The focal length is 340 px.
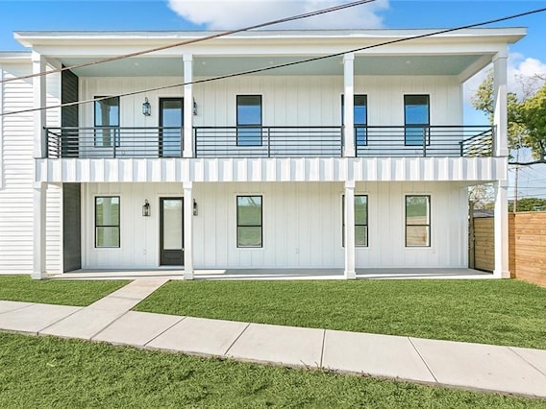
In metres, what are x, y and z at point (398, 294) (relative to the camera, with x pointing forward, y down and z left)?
(7.35, 1.91, -2.67)

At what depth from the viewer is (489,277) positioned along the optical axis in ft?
29.5

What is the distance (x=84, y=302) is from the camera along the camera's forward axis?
6579mm

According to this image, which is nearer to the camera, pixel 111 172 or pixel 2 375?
pixel 2 375

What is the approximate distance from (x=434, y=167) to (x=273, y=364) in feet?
23.8

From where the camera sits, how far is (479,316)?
583cm

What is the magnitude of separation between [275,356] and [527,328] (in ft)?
13.0

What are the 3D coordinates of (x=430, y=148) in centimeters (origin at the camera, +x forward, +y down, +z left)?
(1089, -177, -495)

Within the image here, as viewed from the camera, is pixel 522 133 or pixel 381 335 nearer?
pixel 381 335

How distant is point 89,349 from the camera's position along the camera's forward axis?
4.34 metres

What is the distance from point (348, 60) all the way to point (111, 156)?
24.6ft

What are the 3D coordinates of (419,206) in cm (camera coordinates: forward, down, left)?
(1097, 8, -465)

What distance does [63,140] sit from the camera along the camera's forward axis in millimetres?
10453

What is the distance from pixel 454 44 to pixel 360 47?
238 centimetres

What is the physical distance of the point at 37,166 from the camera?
8.85 meters

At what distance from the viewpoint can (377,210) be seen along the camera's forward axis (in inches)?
429

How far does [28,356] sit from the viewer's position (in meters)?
4.13

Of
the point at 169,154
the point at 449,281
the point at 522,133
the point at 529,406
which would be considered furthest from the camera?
the point at 522,133

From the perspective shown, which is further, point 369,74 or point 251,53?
point 369,74

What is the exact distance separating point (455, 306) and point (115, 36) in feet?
32.5

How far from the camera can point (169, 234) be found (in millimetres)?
10851

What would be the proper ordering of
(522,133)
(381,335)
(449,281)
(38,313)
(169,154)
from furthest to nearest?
(522,133) → (169,154) → (449,281) → (38,313) → (381,335)

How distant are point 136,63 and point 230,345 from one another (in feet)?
27.4
